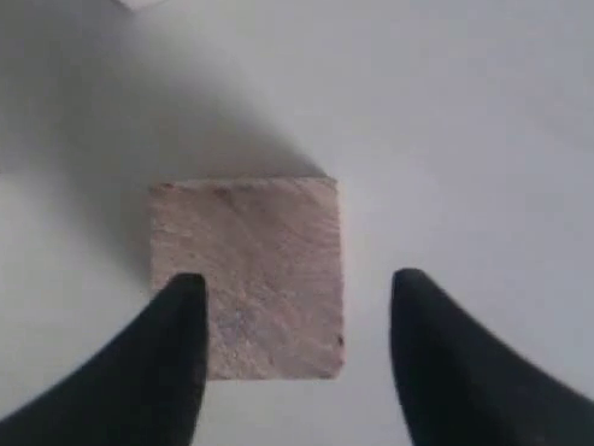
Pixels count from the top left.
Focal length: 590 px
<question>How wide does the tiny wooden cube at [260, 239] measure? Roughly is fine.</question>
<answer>The tiny wooden cube at [260, 239]: about 5 centimetres.</answer>
